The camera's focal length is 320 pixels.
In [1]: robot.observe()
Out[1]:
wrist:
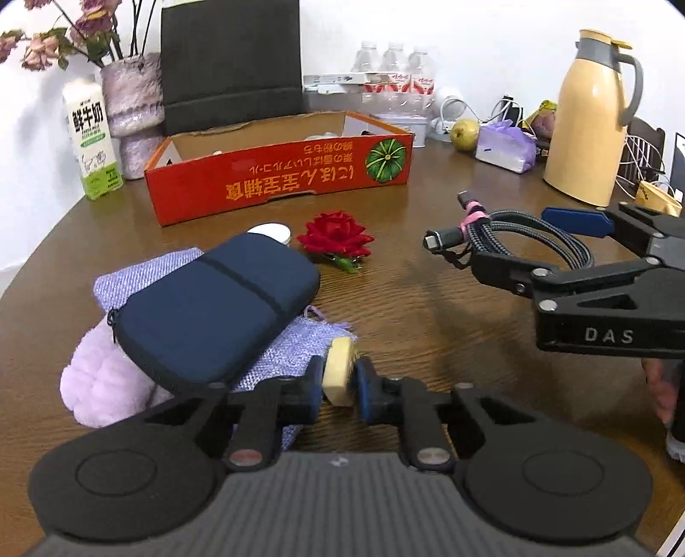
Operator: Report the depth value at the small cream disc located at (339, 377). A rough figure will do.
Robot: 13cm.
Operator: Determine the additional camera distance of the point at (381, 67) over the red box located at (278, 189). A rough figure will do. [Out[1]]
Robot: 23cm.
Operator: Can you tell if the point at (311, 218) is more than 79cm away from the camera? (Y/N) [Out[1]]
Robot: N.
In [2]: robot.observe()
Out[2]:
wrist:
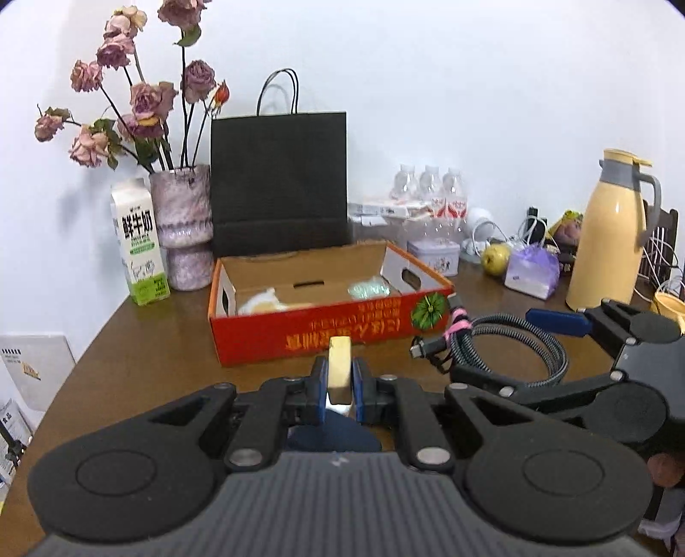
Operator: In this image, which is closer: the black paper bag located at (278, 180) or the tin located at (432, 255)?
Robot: The black paper bag.
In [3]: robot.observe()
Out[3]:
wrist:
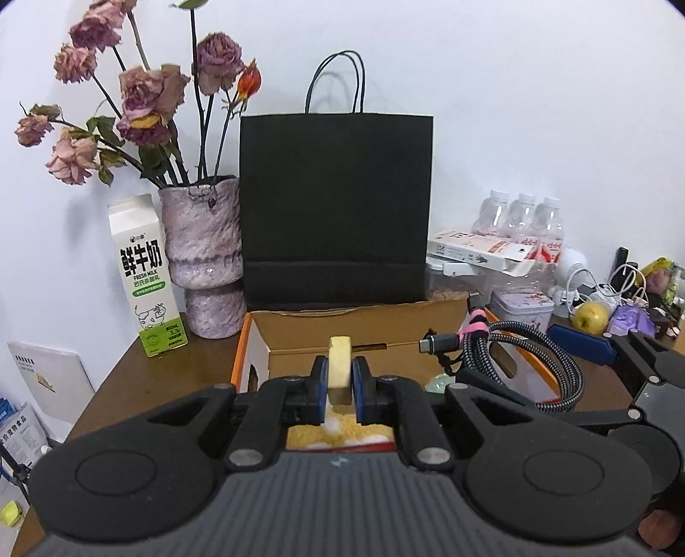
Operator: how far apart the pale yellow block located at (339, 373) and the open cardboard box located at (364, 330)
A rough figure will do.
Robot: 32cm.
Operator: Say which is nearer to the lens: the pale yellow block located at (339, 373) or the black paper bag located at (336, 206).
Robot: The pale yellow block.
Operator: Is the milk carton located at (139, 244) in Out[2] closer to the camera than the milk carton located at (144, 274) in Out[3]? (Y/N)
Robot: N.
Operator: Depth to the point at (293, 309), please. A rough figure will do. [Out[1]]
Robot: 18cm.
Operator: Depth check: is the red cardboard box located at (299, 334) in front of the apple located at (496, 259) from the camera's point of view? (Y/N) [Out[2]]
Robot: Y.
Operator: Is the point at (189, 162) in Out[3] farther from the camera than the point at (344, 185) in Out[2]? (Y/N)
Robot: N.
